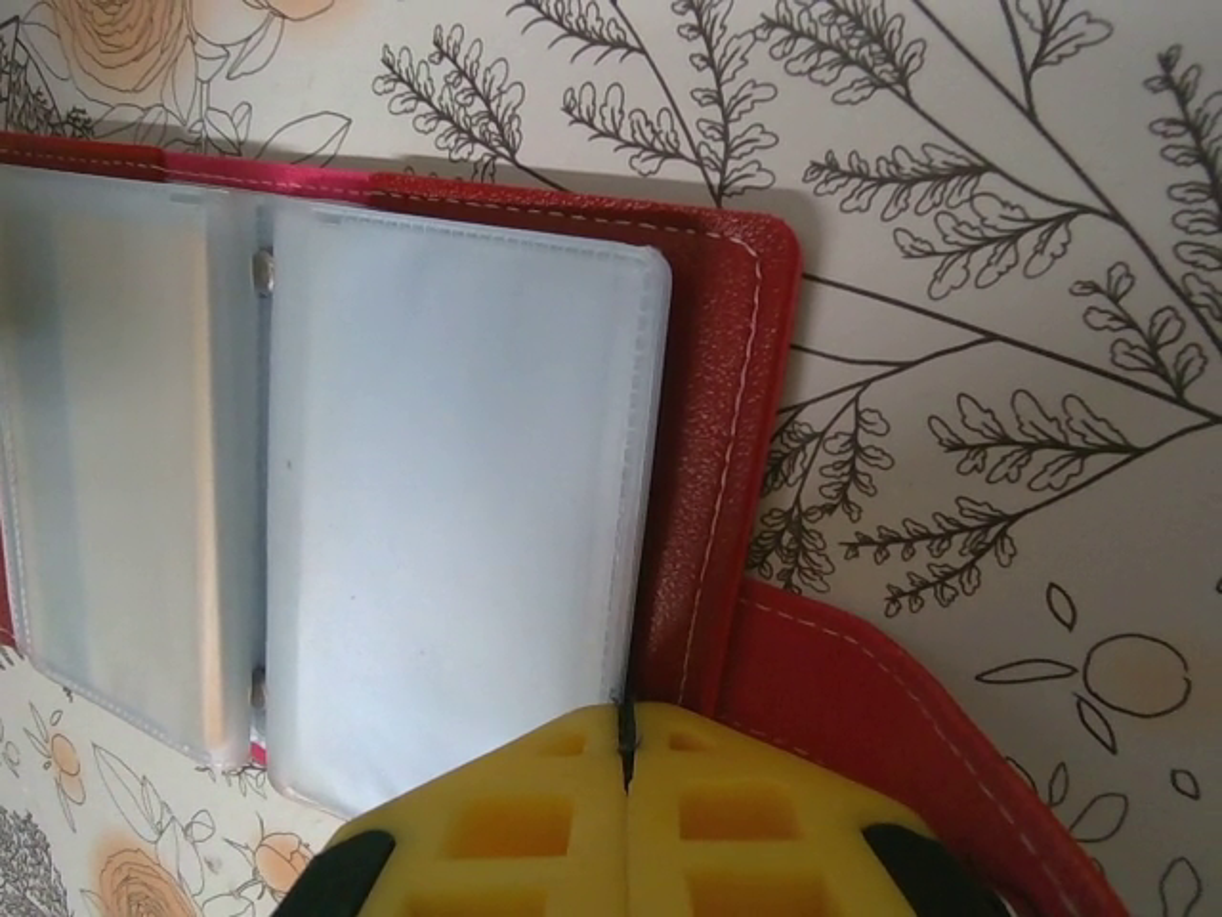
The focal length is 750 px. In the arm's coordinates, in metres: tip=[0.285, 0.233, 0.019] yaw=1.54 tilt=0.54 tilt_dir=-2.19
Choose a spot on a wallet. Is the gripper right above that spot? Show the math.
Wallet: at (774, 663)
Where the gripper would land: (650, 715)
Gap right in the image ≈ 0.018 m
Gap up in the image ≈ 0.012 m
Image right, in the arm's axes = (cos(yaw), sin(yaw)) = (cos(1.54), sin(1.54)) = (0.031, 1.000)
Image up, in the arm's axes = (-sin(yaw), cos(yaw)) = (-1.000, 0.031)
Move = gap right × image right + gap up × image up = 0.018 × (0.031, 1.000) + 0.012 × (-1.000, 0.031) = (-0.011, 0.018) m
Goal = tip + move = (0.285, 0.233) + (-0.011, 0.018) = (0.274, 0.251) m
Length of the move = √((-0.011)² + 0.018²) = 0.021 m
Lined up (within 0.02 m)? 0.021 ≥ 0.02, so no
